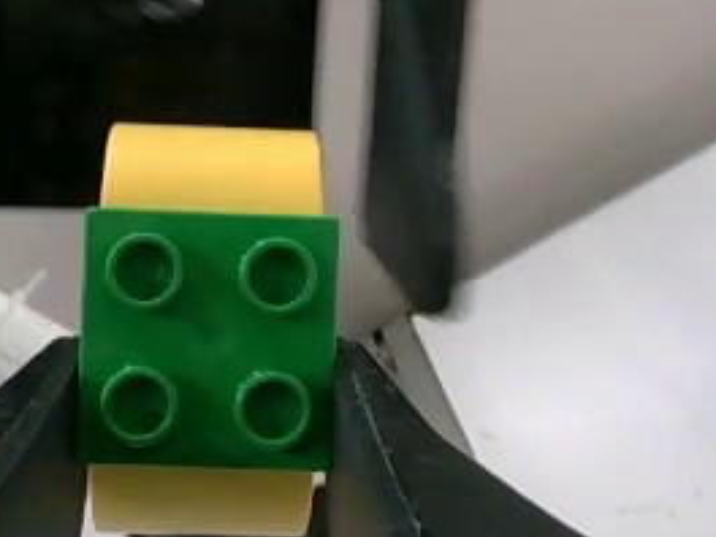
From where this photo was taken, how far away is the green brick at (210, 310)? The depth is 133 millimetres.
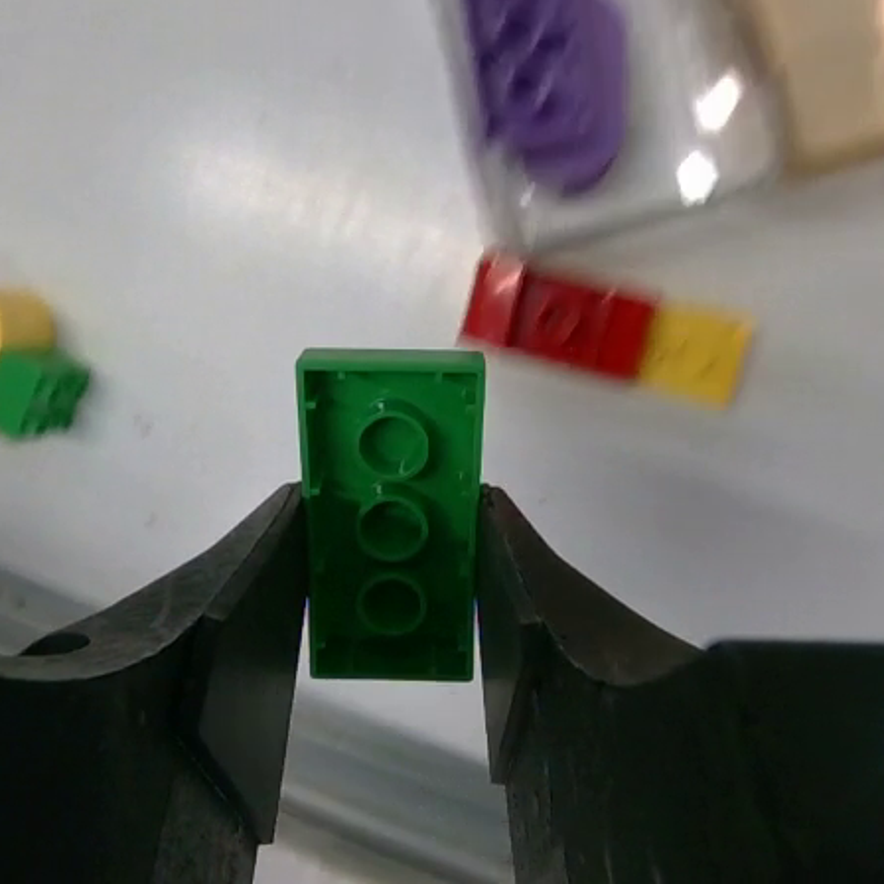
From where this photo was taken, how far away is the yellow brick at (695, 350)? The depth is 273 millimetres.
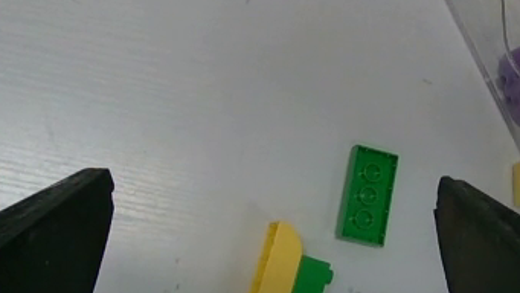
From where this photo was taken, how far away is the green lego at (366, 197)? The depth is 407 millimetres.
